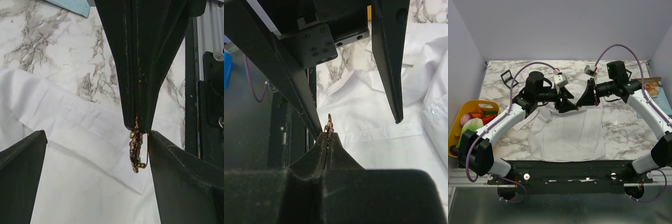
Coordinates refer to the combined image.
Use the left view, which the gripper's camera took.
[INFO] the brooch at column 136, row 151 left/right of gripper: Right.
